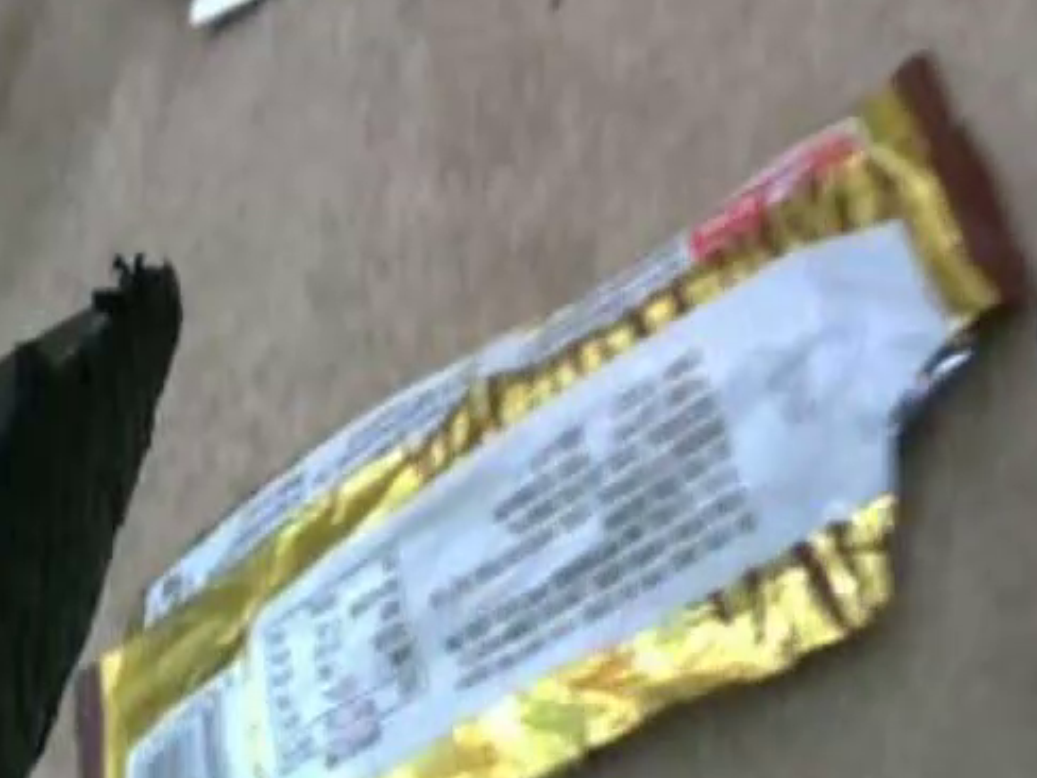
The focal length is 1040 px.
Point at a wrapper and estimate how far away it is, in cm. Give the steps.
Pixel: (623, 513)
Edges: (429, 377), (651, 719)
Span in the image = sqrt((651 - 429)**2 + (719 - 377)**2) = 408 px
Real span ~ 7.7 cm
Depth = focal length * real span / span in the image = 1040 * 7.7 / 408 = 19.6 cm
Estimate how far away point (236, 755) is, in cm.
21.6
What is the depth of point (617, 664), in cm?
17.9
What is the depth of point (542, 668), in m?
0.186
